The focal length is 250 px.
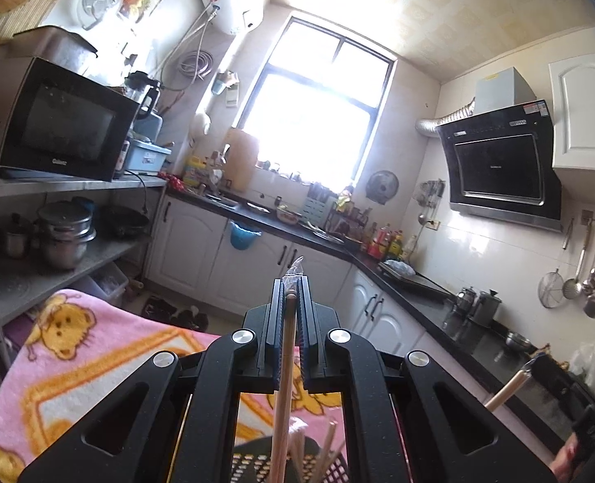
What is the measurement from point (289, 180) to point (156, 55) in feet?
4.611

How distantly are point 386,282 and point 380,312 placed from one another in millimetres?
149

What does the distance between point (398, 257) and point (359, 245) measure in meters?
0.324

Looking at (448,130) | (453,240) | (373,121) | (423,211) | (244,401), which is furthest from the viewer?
(373,121)

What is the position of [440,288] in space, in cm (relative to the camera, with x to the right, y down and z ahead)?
(85.4, 28.7, 132.6)

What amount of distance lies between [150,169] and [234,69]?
4.061 feet

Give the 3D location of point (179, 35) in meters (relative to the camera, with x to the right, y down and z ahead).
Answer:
(-0.759, -1.347, 1.106)

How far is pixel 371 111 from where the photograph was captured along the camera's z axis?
6.806 ft

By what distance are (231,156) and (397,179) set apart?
1424 mm

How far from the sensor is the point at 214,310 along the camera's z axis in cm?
157.9

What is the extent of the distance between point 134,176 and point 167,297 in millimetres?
859

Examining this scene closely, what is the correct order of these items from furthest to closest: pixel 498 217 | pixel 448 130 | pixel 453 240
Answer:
1. pixel 453 240
2. pixel 448 130
3. pixel 498 217

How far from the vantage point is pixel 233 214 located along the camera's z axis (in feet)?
4.734

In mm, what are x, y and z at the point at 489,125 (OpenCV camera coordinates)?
(1019, -586, 935)

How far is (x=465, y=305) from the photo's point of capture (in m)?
1.034

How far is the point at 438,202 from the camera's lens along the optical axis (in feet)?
5.750

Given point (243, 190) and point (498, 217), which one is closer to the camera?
point (498, 217)

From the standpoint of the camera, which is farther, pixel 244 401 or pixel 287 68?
pixel 287 68

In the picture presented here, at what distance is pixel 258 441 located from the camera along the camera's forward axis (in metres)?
0.200

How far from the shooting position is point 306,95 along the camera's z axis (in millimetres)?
1985

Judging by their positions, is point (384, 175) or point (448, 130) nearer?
point (448, 130)

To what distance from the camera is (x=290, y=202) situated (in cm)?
203.7

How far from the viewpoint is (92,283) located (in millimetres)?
822
